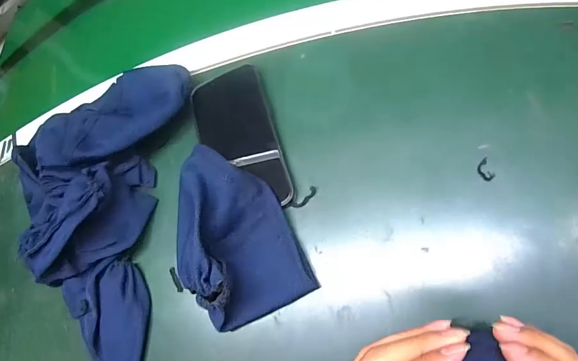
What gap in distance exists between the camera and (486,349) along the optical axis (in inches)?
7.22

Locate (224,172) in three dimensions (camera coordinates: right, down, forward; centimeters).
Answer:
(-5.3, -0.7, 32.0)

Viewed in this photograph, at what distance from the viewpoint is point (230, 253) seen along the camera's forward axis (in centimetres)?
31.2

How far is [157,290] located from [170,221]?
0.067m

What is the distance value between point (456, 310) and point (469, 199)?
8.7 centimetres

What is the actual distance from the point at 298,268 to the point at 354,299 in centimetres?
4.9

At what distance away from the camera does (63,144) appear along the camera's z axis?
13.89 inches

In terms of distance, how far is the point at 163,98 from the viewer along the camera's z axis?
1.218 ft

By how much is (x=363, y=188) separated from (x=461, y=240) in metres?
0.087

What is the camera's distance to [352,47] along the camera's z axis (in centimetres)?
34.8

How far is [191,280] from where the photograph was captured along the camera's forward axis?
0.961 ft

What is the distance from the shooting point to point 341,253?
0.305 meters

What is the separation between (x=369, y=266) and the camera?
0.297 metres

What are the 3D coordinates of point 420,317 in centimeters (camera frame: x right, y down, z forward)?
(9.7, 10.3, 27.3)

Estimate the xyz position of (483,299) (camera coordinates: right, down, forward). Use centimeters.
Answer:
(14.4, 8.9, 26.0)

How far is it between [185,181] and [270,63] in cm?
14.2

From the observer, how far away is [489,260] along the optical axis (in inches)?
10.46
